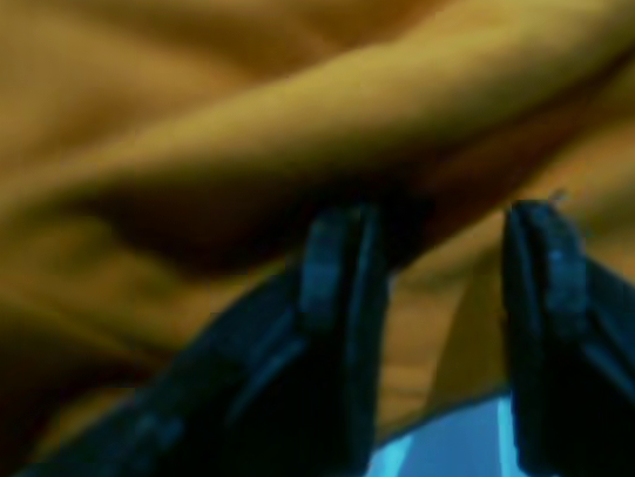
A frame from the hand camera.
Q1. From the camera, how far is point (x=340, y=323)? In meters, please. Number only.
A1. 0.086

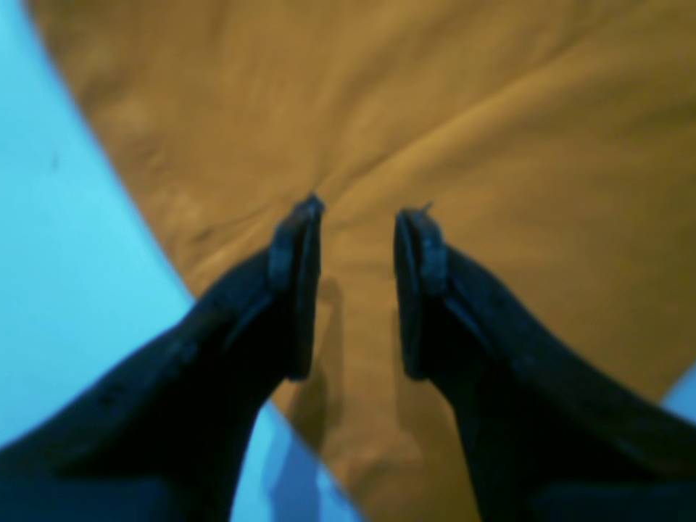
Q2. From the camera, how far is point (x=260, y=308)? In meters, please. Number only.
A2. 0.079

